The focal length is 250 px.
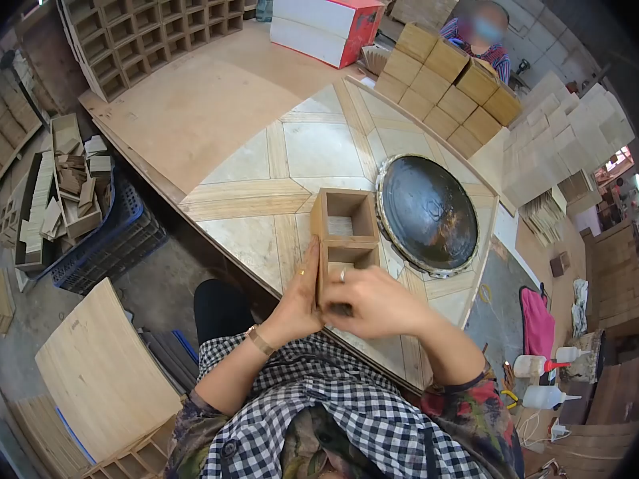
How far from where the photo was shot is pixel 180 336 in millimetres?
891

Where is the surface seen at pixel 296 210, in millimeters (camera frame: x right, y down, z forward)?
(-42, -53, 453)

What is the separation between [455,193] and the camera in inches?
21.71

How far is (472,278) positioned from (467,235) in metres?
0.10

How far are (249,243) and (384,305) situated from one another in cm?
26.5

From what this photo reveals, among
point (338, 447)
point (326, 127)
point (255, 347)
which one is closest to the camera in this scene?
point (338, 447)

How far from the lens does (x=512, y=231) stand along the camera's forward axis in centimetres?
60.5

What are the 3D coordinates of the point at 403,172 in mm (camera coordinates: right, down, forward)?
(192, -152, 523)

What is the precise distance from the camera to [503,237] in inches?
23.04

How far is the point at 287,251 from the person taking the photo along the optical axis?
424mm

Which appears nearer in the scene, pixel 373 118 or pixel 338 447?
pixel 338 447

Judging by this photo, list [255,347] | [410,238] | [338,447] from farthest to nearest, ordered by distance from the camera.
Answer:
[410,238], [255,347], [338,447]

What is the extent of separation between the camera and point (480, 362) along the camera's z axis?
9.90 inches

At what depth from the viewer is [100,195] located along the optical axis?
0.66 m

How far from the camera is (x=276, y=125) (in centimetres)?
51.3

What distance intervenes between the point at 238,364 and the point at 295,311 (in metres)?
0.11

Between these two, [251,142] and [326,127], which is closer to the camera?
[251,142]

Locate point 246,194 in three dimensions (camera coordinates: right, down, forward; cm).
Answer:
(-13.6, -8.5, 44.2)

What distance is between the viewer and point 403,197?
502 mm

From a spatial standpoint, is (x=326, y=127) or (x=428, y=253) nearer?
(x=428, y=253)

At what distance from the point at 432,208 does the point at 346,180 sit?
20.7 cm

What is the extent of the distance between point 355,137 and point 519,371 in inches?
29.67

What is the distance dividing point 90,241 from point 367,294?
3.200 feet
